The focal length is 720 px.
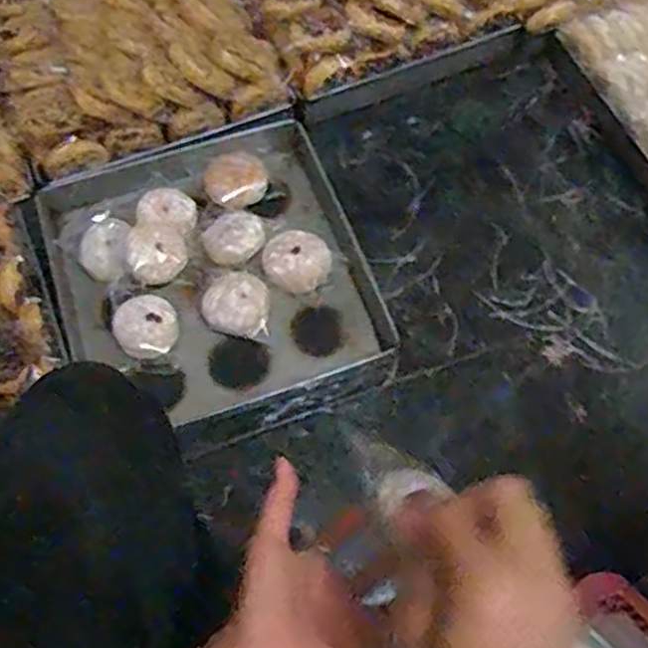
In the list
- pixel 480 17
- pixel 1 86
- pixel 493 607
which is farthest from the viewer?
pixel 480 17

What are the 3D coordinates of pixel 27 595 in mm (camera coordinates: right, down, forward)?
(-379, 347, 903)

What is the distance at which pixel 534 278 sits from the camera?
105.9 centimetres

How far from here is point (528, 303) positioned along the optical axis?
3.420ft

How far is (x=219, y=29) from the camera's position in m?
1.023

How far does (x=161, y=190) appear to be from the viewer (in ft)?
3.502

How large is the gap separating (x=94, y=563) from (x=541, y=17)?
3.567ft

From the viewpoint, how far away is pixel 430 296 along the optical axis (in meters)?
1.037

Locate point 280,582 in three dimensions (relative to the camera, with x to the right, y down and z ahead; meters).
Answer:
(-0.025, 0.147, 0.408)

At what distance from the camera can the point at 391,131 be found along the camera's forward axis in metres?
1.151

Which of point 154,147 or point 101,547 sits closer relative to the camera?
point 101,547

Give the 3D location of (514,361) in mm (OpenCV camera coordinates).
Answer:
(262, 52, 1000)

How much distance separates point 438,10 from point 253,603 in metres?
0.990

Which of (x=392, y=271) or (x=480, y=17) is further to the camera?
(x=480, y=17)

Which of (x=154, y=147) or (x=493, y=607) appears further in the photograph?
(x=154, y=147)

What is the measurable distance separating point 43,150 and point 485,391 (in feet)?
2.336

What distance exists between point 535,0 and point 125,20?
26.19 inches

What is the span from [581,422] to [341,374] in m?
0.323

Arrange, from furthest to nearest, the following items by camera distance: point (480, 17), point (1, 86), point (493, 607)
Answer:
point (480, 17) > point (1, 86) > point (493, 607)

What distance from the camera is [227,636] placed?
0.389 metres

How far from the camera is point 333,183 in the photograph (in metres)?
1.127

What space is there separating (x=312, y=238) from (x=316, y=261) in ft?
0.112

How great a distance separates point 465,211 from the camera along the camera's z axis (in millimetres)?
1103
